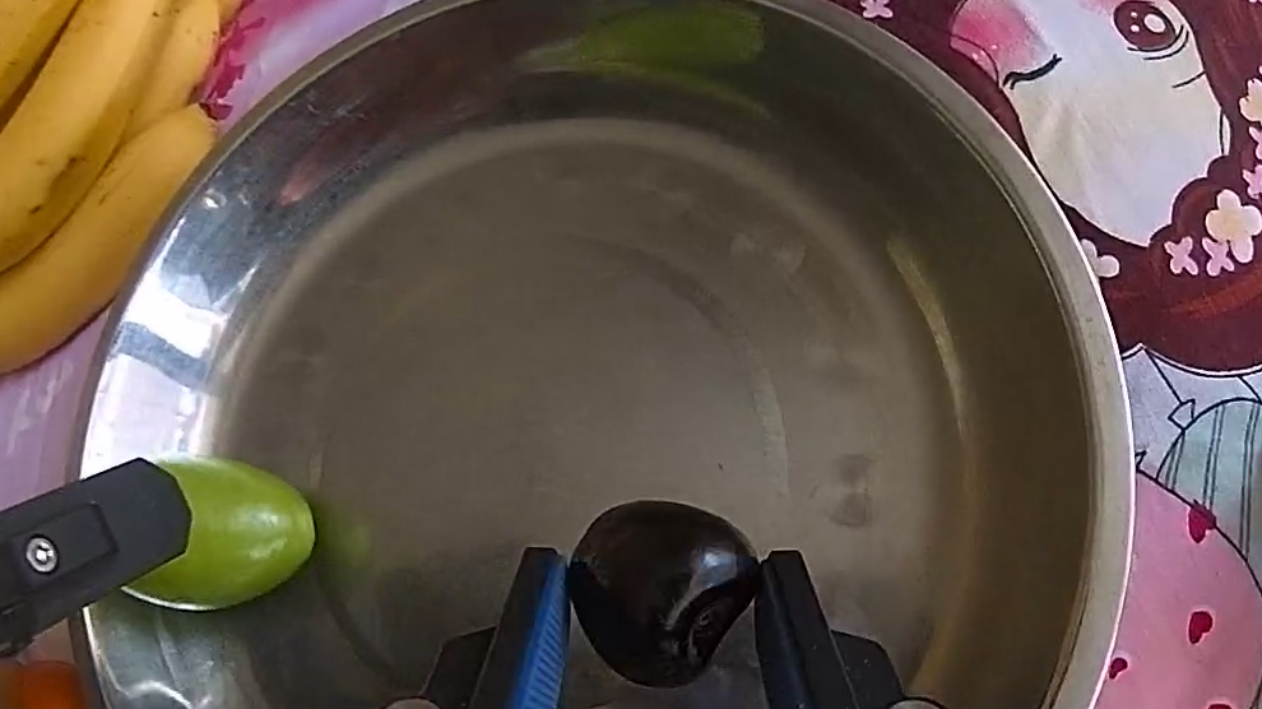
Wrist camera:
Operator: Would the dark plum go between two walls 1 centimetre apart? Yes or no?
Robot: no
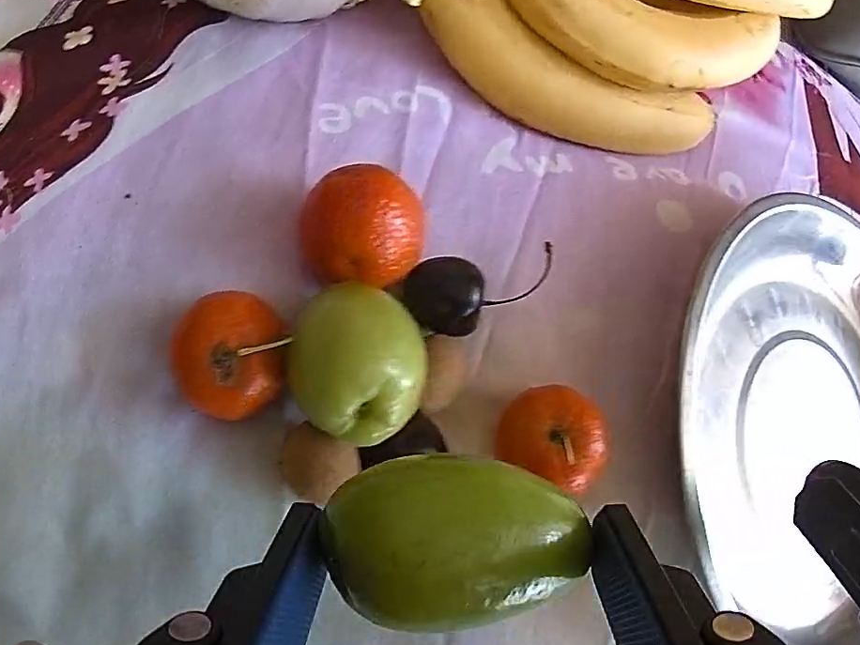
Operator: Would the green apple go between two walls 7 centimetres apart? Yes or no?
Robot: yes
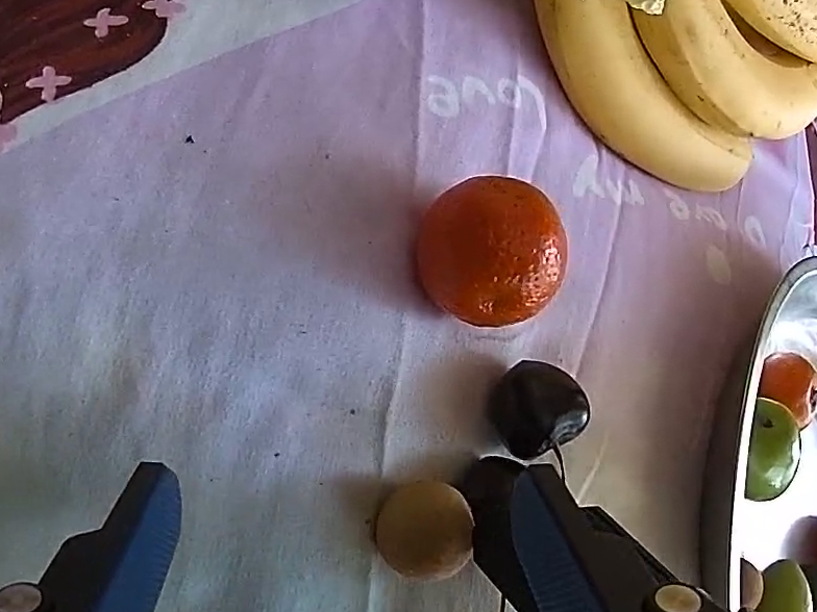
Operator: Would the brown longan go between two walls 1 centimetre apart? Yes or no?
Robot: no
